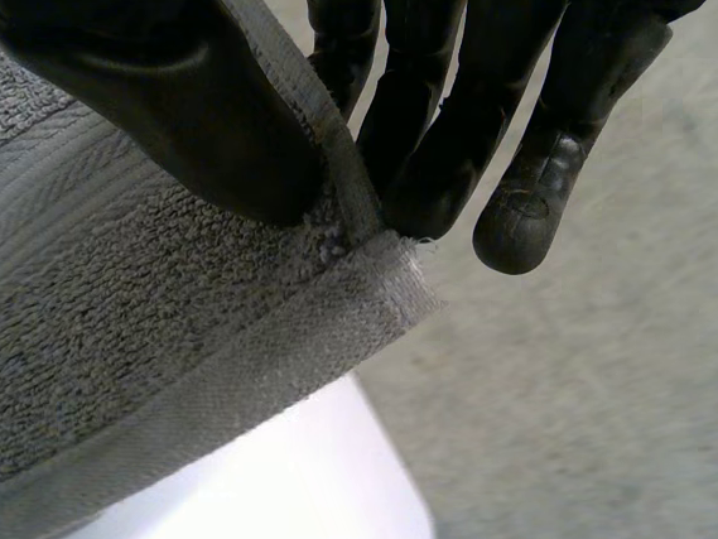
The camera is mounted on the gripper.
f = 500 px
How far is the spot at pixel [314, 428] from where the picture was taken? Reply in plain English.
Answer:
From the viewpoint of this photo, the spot at pixel [314, 428] is 59.9 centimeters away.
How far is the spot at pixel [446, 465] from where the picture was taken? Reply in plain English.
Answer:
From the viewpoint of this photo, the spot at pixel [446, 465] is 73.4 centimeters away.
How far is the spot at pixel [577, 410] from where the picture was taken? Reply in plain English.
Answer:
From the viewpoint of this photo, the spot at pixel [577, 410] is 66.4 centimeters away.
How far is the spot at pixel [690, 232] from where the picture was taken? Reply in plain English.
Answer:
From the viewpoint of this photo, the spot at pixel [690, 232] is 59.4 centimeters away.
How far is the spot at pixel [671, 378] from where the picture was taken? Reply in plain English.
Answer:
From the viewpoint of this photo, the spot at pixel [671, 378] is 61.9 centimeters away.
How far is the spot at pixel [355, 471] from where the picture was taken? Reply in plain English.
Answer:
From the viewpoint of this photo, the spot at pixel [355, 471] is 62.9 centimeters away.
